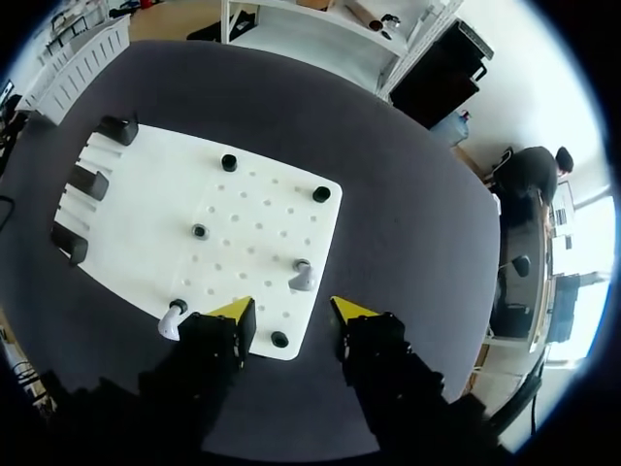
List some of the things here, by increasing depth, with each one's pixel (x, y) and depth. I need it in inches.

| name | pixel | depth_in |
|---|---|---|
| grey plastic hook | [167, 327] | 3.8 |
| grey plastic hook | [306, 279] | 4.9 |
| white pegboard | [207, 224] | 5.9 |

